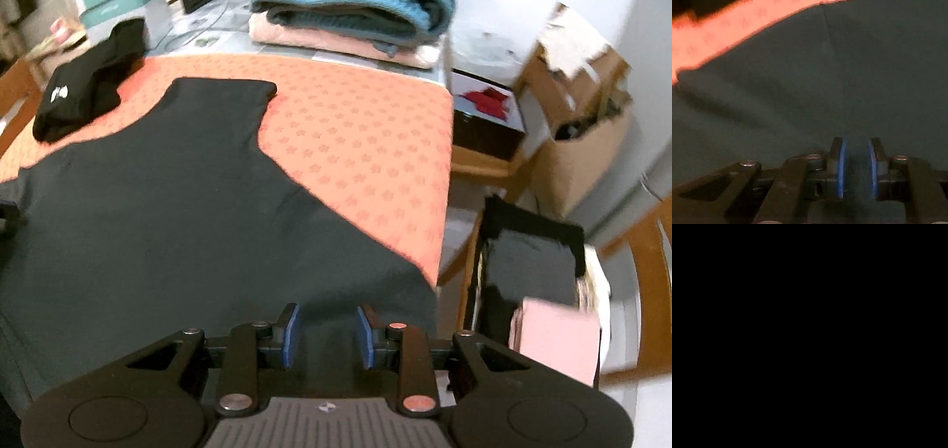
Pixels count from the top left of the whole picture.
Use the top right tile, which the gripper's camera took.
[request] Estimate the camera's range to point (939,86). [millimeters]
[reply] ~227 mm
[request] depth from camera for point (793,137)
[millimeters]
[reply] ~198 mm
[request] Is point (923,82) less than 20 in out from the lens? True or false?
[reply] true
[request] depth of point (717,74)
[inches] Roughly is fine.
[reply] ~9 in
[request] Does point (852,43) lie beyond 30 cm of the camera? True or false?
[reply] false
